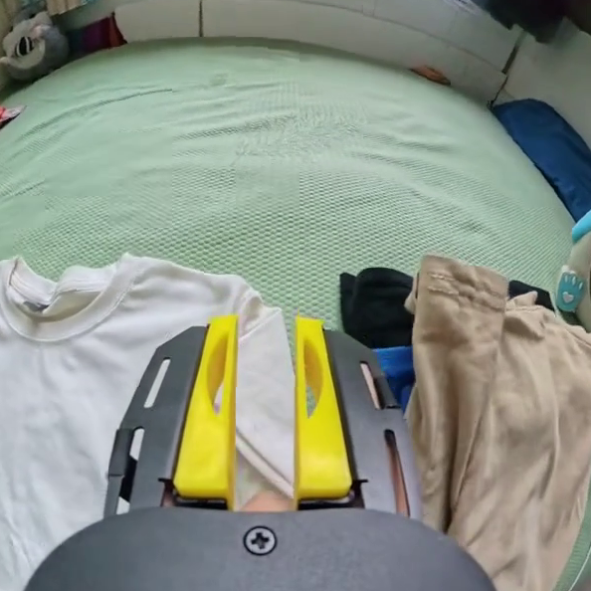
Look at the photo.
Distance of point (x=425, y=349) relative to point (x=334, y=468), in cm? Digits only.
Answer: 10.9
Is the camera closer to point (x=334, y=468) than to point (x=390, y=125)?
Answer: yes
Point (x=180, y=176) vs point (x=425, y=349): is the first one farther from the camera?
Answer: yes
Let me know the depth of point (x=57, y=385). Give it in cm. Digits only.
Answer: 22.0
Please report the distance between the lens and point (x=297, y=217). Give it in cm. Digits only.
Answer: 37.1
depth from camera for point (x=244, y=89)
Give it in cm. Digits only.
Answer: 60.9
